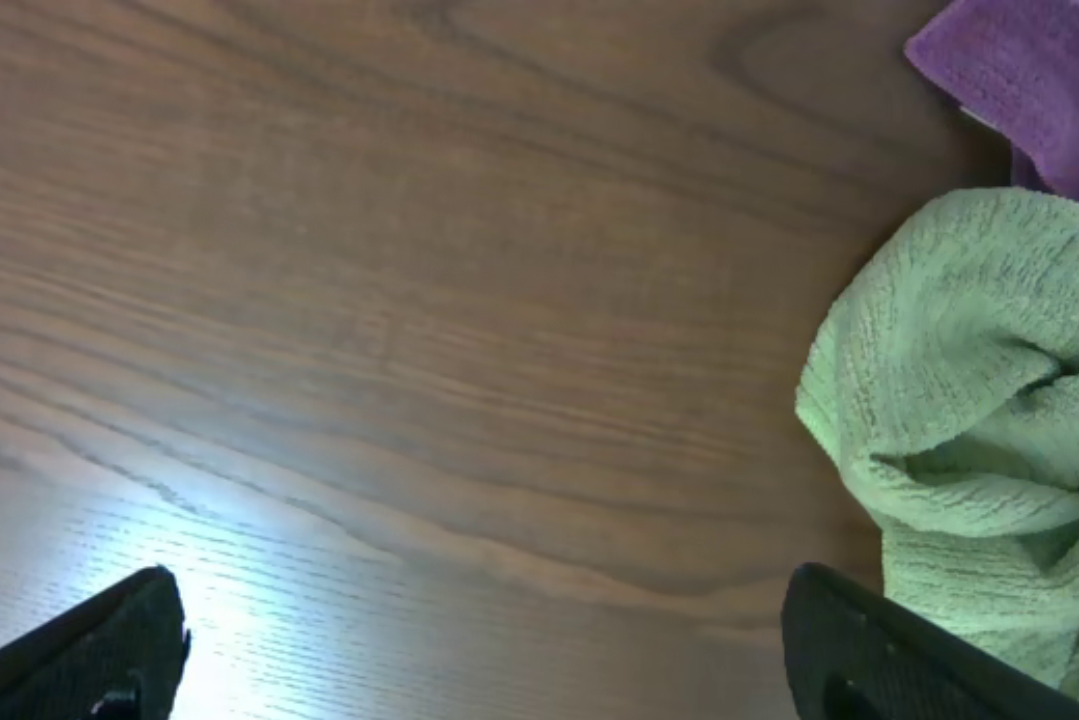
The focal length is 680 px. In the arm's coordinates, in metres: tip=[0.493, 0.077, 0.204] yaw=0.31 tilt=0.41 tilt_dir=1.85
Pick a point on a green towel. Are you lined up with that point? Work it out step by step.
Green towel: pixel (978, 395)
Where the gripper would land: (469, 437)
Gap right in the picture ~ 0.207 m
Gap up in the picture ~ 0.023 m
Picture right, in the arm's axes = (cos(yaw), sin(yaw)) = (cos(0.31), sin(0.31)) = (0.952, 0.305)
Picture up, in the arm's axes = (-sin(yaw), cos(yaw)) = (-0.305, 0.952)
Move = gap right * picture right + gap up * picture up = 0.207 * (0.952, 0.305) + 0.023 * (-0.305, 0.952) = (0.190, 0.085) m
Goal = tip + move = (0.493, 0.077) + (0.190, 0.085) = (0.683, 0.162) m
Length of the move = sqrt(0.190**2 + 0.085**2) = 0.208 m
Lined up (within 0.02 m)? 0.208 >= 0.02, so no
